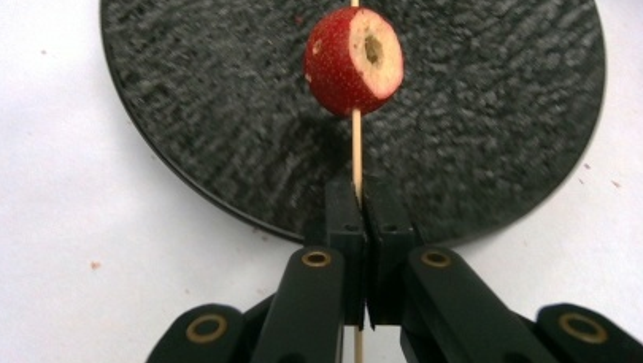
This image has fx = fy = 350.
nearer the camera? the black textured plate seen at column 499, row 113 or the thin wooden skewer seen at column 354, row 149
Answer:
The thin wooden skewer.
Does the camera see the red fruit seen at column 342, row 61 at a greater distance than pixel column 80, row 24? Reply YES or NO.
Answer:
NO.
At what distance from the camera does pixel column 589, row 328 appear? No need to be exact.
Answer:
0.06 meters.
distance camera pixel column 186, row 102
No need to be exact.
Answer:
0.12 meters.
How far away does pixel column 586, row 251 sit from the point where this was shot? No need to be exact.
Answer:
0.15 meters.
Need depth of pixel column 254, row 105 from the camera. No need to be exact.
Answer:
0.13 meters.
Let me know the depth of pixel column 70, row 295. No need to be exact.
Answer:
0.12 meters.
